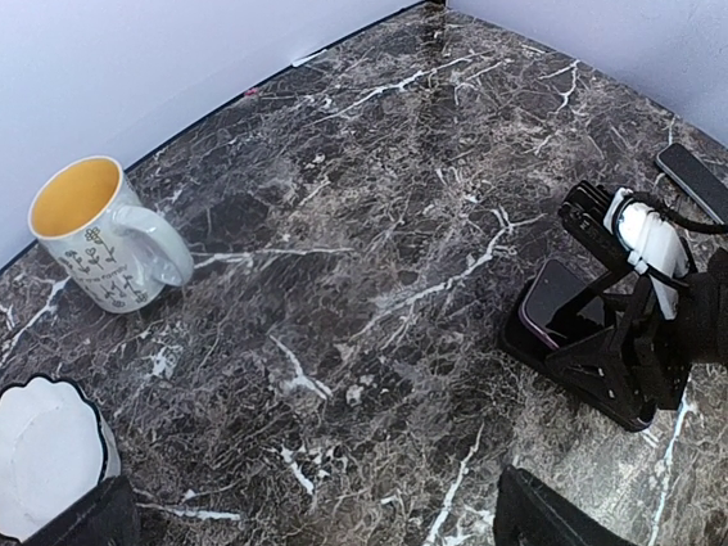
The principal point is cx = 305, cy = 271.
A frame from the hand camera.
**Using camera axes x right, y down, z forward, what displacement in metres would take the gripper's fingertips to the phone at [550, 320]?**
[0.185, -0.017, 0.209]

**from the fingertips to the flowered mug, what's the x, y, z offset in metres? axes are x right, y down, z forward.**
[-0.145, -0.071, 0.222]

